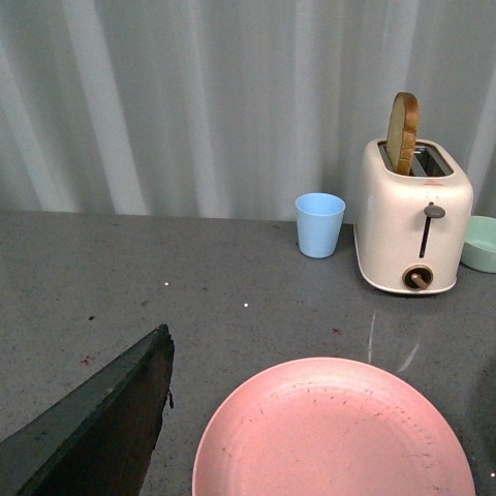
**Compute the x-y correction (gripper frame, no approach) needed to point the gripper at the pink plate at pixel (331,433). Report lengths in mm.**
right 17 mm; down 274 mm

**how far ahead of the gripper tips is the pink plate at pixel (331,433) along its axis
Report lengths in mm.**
176 mm

